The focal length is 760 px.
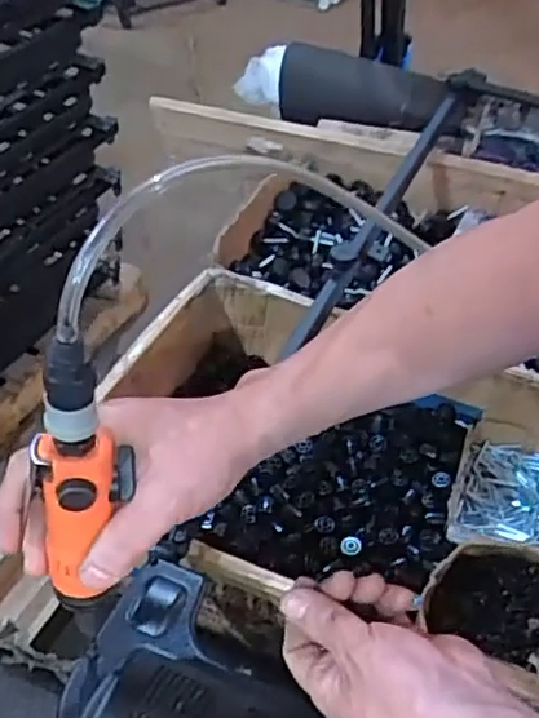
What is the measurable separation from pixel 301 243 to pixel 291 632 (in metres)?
0.704

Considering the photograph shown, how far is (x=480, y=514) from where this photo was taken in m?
0.827

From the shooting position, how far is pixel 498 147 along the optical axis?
108.5 cm

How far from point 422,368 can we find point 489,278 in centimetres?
6.8

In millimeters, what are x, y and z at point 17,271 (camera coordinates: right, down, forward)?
(-606, -209, 1926)

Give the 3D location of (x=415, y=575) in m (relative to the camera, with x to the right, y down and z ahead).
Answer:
(0.152, 0.225, 0.769)

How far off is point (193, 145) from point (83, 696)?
0.913 meters

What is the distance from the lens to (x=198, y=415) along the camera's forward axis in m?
0.444

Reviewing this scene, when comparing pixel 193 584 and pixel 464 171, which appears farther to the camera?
pixel 464 171

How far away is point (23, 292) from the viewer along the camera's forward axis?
1.942 meters

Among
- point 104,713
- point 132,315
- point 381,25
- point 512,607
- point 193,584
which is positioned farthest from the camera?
point 132,315

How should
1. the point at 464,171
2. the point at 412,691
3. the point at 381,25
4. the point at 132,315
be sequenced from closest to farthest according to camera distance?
the point at 412,691, the point at 464,171, the point at 381,25, the point at 132,315

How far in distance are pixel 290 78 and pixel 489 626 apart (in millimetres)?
917

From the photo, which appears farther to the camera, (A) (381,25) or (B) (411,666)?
(A) (381,25)

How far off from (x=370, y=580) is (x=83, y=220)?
5.159 feet

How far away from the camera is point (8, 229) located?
1.890 meters

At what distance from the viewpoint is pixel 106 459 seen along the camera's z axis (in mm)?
408

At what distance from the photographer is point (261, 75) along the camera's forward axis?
1283mm

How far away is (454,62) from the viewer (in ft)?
7.765

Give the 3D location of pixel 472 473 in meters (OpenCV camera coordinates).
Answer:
(0.237, 0.134, 0.865)

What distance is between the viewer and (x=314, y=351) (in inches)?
17.88

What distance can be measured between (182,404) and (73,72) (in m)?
1.435

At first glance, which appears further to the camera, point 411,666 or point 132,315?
point 132,315
